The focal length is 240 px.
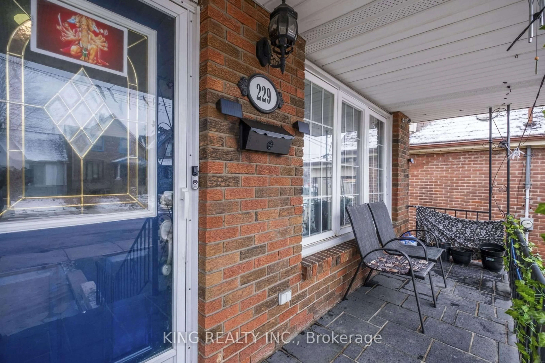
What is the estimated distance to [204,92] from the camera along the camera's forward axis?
138 centimetres

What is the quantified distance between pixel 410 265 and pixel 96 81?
2.55 meters

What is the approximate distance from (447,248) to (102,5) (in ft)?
16.0

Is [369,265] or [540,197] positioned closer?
[369,265]

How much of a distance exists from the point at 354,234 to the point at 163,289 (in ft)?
6.44

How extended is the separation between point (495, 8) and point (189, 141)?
215 centimetres

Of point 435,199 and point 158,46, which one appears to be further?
point 435,199

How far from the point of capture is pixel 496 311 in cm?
232

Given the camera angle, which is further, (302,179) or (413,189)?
(413,189)

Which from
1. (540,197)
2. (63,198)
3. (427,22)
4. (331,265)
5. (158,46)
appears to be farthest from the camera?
(540,197)

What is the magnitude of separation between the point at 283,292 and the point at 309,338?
49 cm

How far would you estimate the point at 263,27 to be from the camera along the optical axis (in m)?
1.64

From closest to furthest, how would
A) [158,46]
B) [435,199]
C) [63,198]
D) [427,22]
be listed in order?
[63,198], [158,46], [427,22], [435,199]

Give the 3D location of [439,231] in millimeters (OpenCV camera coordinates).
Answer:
(2809, 846, 4051)

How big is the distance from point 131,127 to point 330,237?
7.25 feet

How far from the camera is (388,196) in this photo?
13.2 ft

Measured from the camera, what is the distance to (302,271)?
2.03 metres

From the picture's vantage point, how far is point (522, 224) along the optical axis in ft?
14.3

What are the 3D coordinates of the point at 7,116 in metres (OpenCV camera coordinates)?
(-1.03, -0.25, 0.94)

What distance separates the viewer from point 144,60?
4.17 ft

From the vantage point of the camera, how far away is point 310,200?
8.06 feet

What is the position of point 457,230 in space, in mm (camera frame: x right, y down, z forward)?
(3028, 801, 3947)

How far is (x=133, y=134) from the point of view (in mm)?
1240
